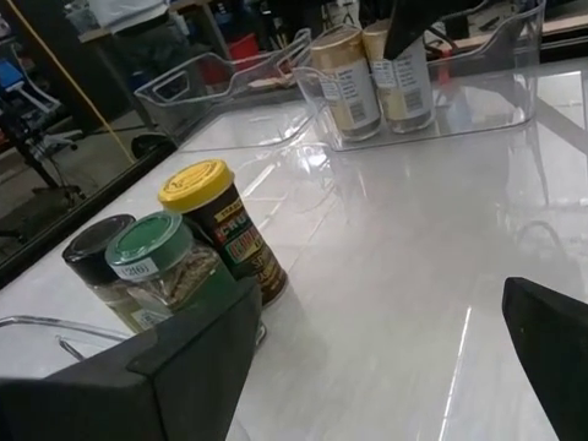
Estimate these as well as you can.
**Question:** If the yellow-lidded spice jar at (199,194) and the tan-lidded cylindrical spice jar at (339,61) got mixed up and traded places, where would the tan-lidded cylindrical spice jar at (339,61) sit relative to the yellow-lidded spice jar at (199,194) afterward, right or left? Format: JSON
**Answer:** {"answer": "left"}

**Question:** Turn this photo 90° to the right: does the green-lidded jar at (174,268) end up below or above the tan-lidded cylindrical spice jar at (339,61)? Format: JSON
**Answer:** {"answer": "above"}

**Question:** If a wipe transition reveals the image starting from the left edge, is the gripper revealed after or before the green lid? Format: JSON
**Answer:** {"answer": "after"}

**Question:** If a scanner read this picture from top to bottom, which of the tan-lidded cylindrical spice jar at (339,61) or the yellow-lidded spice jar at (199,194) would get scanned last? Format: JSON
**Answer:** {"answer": "the yellow-lidded spice jar"}

